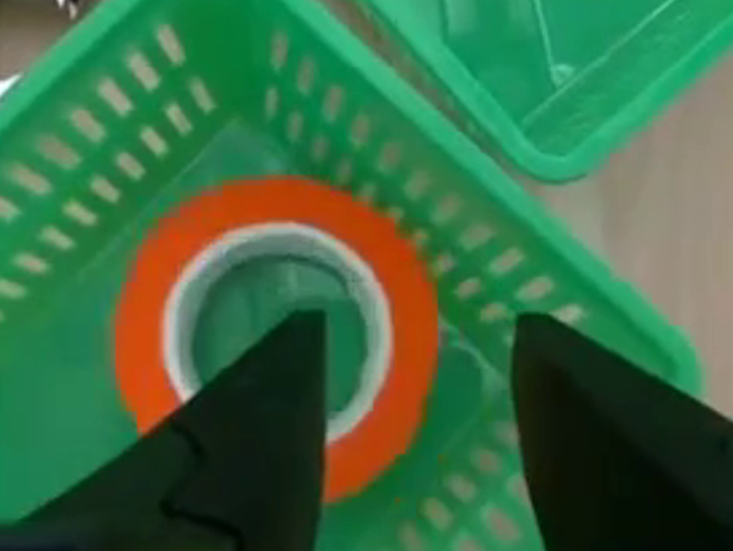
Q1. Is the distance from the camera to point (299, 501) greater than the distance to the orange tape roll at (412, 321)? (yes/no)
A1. No.

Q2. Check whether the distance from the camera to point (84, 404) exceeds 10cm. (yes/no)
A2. Yes.

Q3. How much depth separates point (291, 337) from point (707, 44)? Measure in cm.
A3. ~5.0cm.

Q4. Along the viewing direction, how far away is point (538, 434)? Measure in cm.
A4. ~9.7cm.

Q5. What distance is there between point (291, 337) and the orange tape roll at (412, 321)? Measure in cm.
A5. ~7.2cm.

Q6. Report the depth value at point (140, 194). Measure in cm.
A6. ~18.6cm.

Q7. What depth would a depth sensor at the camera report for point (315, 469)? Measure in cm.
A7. ~9.5cm.

